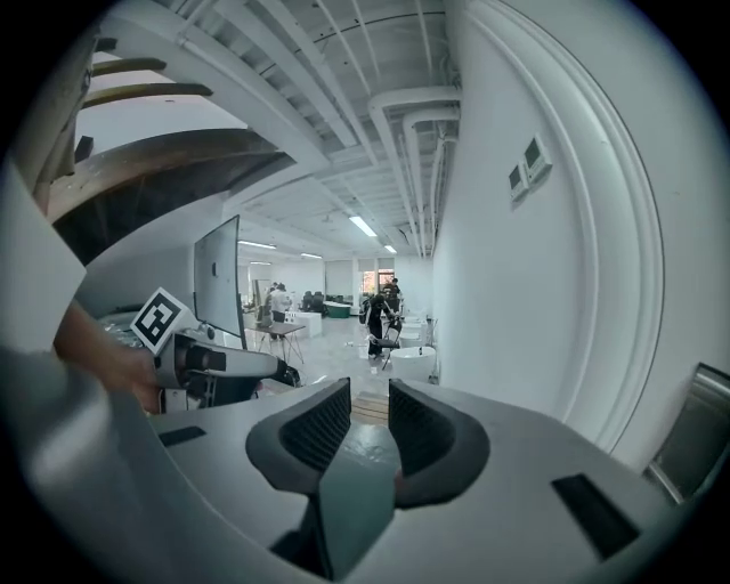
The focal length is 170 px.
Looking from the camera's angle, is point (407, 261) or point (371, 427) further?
point (407, 261)

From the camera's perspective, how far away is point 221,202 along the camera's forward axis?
1.75 meters

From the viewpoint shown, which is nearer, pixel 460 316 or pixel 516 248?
pixel 516 248

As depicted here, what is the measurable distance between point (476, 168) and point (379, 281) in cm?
356.3

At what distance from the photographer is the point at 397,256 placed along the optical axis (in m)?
4.08

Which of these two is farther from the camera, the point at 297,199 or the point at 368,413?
the point at 297,199

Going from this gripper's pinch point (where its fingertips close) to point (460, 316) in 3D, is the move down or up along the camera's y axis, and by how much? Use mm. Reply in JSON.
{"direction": "down", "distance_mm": 120}

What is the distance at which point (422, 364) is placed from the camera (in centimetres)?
228.0

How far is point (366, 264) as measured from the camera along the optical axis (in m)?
4.17

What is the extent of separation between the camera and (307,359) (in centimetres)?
305.8

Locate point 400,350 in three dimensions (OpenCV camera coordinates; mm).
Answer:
(486, 858, 2567)

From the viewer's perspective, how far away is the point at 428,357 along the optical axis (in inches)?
89.31

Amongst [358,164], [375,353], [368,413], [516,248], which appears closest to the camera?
[516,248]

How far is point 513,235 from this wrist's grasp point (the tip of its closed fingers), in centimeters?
57.9

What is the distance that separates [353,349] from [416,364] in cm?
171.5

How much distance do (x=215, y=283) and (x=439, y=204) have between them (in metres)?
2.75

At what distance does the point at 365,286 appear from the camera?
4.23 metres

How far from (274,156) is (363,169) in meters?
0.94

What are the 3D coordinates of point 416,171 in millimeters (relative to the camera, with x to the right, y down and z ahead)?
(427, -1109, 1332)

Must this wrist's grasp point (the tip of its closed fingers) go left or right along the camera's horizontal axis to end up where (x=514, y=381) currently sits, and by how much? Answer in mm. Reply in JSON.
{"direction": "right", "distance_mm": 412}

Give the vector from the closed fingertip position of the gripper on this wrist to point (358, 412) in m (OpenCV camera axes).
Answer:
(-0.105, 1.184, 1.512)

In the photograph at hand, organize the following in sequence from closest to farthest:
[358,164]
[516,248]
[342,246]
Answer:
1. [516,248]
2. [358,164]
3. [342,246]

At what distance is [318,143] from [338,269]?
10.343ft

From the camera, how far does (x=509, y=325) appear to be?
0.45 metres

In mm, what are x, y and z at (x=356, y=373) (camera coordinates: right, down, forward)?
(-209, 1281, 2672)

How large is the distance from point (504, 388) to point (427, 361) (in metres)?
2.00

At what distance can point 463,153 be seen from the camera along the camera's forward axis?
0.80 meters
